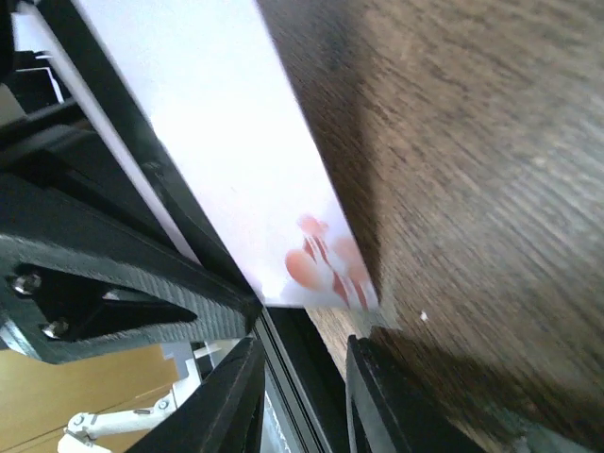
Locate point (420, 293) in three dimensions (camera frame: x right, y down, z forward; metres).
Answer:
(0.022, 0.012, 0.069)

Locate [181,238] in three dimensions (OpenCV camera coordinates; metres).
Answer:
(-0.033, 0.003, 0.102)

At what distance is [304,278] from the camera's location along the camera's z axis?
0.093m

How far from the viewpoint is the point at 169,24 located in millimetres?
66

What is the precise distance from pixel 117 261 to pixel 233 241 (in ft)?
0.102

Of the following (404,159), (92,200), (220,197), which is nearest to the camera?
(404,159)

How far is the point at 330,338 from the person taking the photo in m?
0.116

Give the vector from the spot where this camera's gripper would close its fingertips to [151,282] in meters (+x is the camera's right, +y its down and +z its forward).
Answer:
(-0.042, -0.019, 0.004)

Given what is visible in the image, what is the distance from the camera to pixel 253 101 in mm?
70

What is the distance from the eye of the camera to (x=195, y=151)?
0.268 ft

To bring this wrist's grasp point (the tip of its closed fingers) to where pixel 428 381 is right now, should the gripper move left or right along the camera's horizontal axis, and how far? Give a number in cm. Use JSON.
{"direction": "right", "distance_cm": 2.4}

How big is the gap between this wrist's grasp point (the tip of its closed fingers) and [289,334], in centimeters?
7.4

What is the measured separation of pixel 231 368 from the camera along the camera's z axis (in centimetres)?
7.4

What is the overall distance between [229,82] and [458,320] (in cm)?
5.9

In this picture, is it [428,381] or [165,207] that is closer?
[428,381]

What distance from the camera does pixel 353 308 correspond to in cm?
9.0

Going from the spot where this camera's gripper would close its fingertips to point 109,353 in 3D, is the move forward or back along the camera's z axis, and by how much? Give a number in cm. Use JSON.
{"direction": "forward", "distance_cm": 2.6}

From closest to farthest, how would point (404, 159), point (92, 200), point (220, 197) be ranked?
point (404, 159) → point (220, 197) → point (92, 200)

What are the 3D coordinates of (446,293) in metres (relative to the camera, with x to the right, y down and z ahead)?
(0.025, 0.011, 0.062)

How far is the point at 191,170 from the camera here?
0.281 feet

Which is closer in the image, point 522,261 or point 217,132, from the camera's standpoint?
point 522,261

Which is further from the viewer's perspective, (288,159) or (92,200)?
(92,200)

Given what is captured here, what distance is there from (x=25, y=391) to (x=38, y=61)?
2.225 m

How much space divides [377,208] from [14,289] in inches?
4.03

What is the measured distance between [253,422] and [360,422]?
0.085 ft

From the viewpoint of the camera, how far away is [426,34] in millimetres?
52

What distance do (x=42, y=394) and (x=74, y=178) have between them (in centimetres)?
236.5
